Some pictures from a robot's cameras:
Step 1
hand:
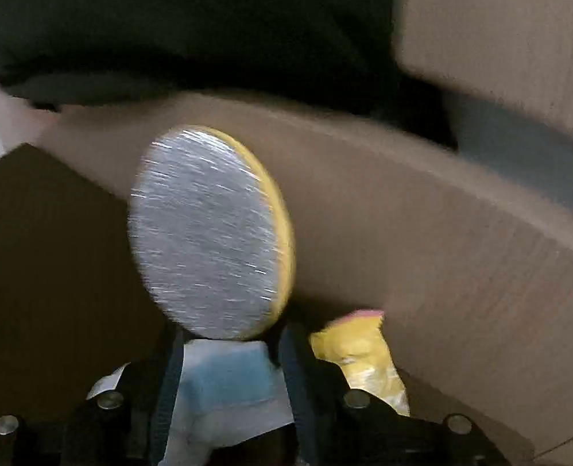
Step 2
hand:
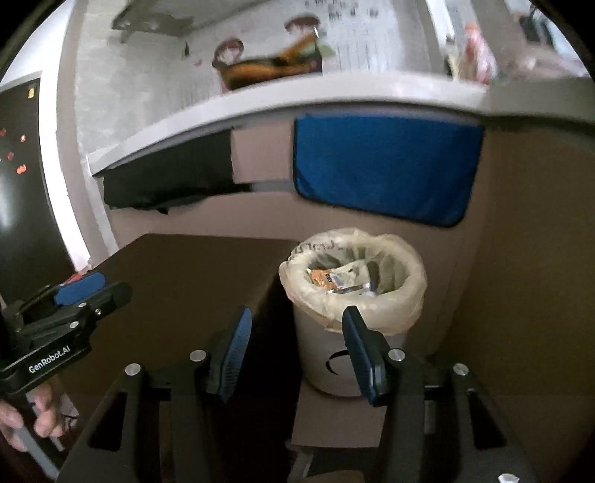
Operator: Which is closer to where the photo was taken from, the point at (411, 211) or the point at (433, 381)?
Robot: The point at (433, 381)
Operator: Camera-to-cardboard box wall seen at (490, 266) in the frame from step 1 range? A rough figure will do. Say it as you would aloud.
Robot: Eleven centimetres
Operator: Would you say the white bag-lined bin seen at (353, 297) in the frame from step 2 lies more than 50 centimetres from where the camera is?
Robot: No
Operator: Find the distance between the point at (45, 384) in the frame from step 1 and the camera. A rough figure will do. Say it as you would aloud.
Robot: Sixteen centimetres
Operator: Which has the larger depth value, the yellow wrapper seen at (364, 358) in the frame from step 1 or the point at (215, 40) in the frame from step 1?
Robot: The yellow wrapper seen at (364, 358) in the frame from step 1
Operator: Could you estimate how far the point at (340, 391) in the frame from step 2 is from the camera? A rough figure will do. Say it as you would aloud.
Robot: Forty centimetres
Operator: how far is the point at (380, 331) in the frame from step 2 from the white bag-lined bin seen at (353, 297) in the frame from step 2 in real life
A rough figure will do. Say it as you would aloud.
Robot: Six centimetres
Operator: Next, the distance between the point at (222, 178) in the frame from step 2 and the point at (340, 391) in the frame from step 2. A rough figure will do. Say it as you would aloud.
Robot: Fifty-four centimetres
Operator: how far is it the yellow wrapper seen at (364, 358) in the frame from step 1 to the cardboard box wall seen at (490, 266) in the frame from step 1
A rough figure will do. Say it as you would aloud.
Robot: Six centimetres
